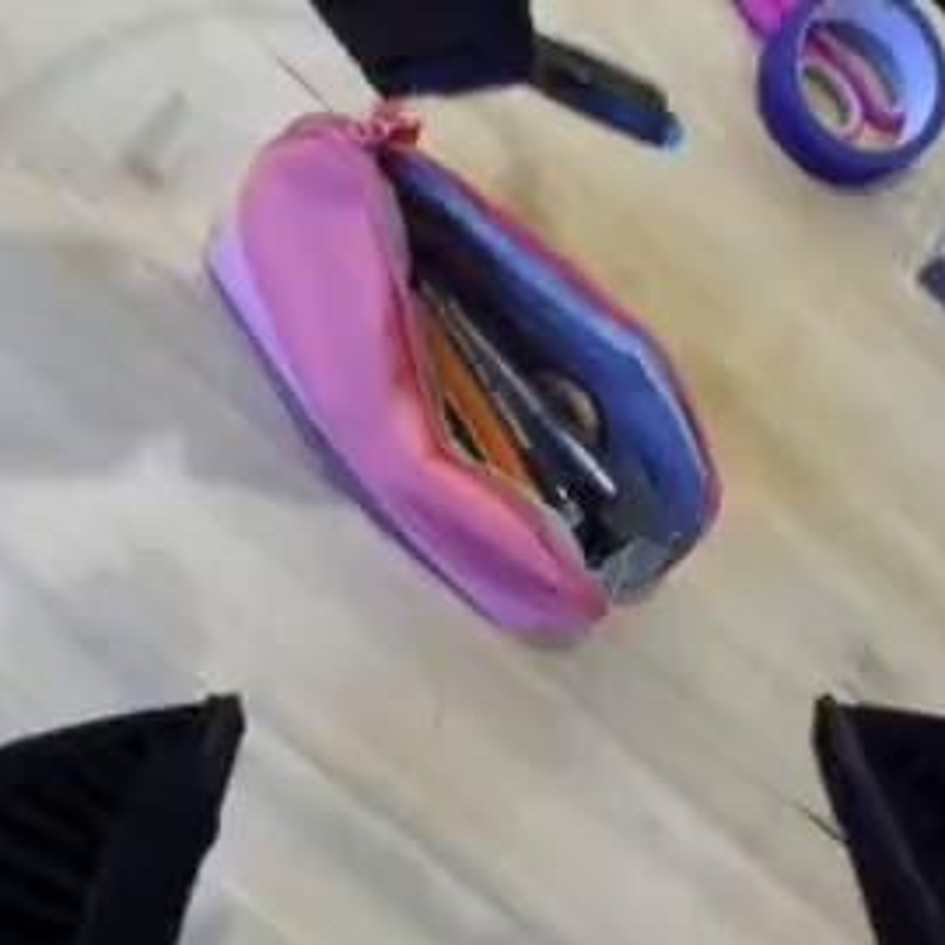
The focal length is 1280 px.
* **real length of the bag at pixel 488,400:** 22 cm
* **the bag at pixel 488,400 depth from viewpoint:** 52 cm
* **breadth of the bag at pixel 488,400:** 12 cm
